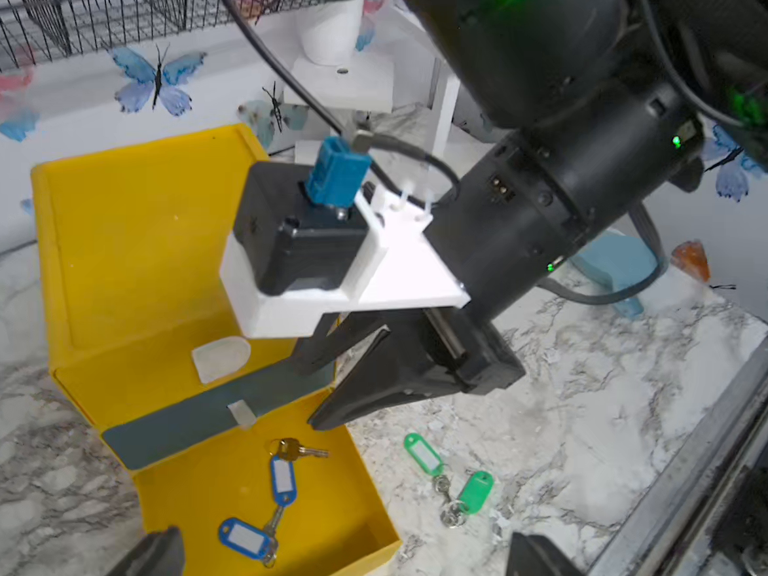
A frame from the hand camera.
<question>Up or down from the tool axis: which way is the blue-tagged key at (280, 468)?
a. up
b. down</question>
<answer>b</answer>
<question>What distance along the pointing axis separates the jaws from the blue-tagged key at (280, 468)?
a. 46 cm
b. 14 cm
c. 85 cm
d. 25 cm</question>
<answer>d</answer>
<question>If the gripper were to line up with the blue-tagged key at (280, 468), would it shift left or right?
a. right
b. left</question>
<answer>b</answer>
